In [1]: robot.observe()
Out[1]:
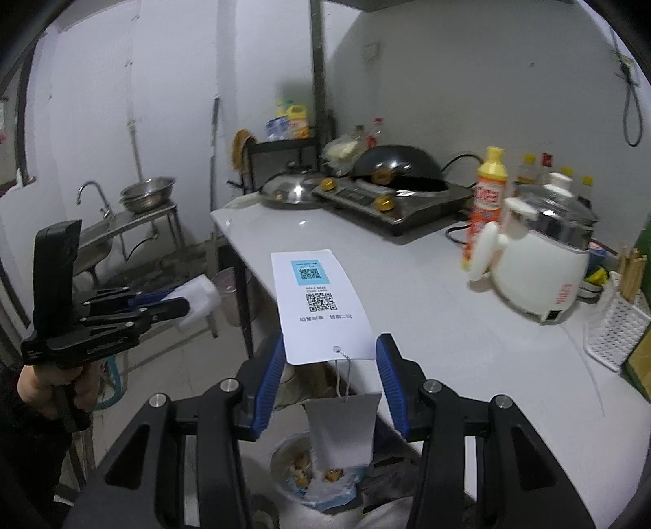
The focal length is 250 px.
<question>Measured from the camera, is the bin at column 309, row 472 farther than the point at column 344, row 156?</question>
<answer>no</answer>
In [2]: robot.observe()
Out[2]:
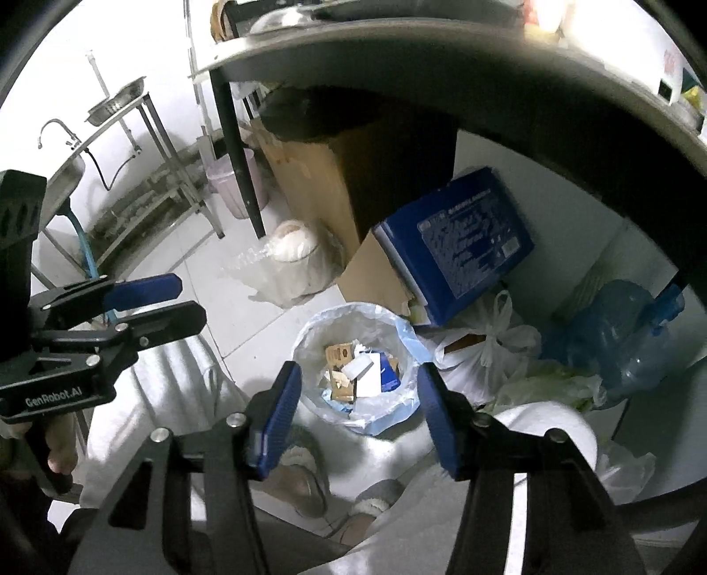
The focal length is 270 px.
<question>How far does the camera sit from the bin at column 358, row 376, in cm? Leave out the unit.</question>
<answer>53.5</answer>
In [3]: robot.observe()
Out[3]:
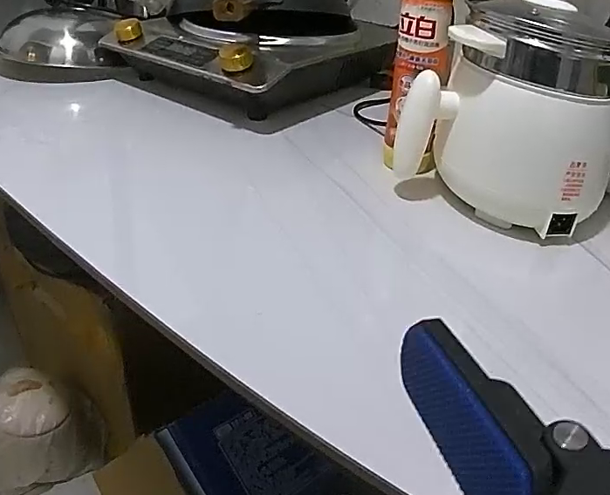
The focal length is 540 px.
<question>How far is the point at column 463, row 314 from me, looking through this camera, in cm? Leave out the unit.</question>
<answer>37.9</answer>
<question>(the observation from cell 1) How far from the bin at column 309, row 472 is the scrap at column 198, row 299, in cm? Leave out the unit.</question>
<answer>63.5</answer>
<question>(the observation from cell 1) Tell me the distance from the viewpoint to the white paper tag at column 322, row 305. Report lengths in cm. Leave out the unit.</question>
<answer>14.0</answer>
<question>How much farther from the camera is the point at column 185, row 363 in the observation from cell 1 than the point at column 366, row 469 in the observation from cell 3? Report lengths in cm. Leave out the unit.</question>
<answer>81.1</answer>
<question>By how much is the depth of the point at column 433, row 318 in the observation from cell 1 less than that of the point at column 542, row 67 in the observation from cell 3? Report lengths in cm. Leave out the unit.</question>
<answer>6.2</answer>
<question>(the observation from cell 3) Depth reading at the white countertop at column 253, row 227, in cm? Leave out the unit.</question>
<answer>44.8</answer>
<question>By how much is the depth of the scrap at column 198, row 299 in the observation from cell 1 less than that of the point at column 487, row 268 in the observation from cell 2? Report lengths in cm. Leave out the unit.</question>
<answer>18.5</answer>
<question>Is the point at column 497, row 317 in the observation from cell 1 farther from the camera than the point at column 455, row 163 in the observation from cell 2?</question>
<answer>no</answer>
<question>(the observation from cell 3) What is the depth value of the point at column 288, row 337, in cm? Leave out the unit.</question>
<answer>34.5</answer>
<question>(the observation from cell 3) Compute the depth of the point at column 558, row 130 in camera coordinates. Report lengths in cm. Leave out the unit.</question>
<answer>40.7</answer>
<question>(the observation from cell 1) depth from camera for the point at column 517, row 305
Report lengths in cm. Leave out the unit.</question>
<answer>31.9</answer>
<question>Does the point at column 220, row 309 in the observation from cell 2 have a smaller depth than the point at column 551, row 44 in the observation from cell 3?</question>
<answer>no</answer>
